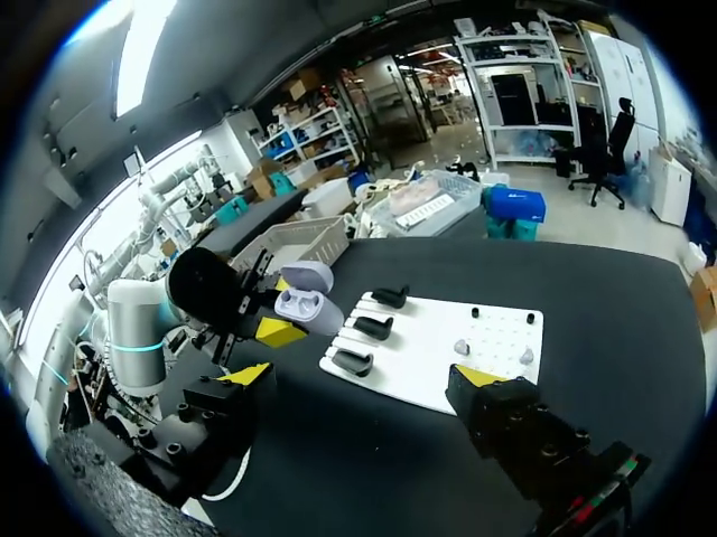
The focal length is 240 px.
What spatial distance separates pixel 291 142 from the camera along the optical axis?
368.2cm

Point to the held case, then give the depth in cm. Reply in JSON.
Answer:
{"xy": [305, 309], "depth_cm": 15.6}

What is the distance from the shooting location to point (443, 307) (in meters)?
0.335

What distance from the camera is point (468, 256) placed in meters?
0.402

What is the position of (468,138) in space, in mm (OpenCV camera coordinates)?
(2088, -2833, 3717)

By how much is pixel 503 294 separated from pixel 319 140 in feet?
13.432

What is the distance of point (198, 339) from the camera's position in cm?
23.2

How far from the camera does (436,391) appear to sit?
247mm

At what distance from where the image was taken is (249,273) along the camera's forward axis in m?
0.225

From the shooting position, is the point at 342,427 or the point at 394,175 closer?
the point at 342,427

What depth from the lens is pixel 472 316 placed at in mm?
301

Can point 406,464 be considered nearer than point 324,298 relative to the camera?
No

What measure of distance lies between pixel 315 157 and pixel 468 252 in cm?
385.1

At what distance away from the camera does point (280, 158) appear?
13.525 ft

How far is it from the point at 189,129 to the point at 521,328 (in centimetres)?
563.7

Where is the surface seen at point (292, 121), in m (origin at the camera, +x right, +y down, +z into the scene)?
(-1.203, -2.739, 3.246)

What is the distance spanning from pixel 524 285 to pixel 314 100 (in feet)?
12.530

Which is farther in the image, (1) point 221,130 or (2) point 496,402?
(1) point 221,130
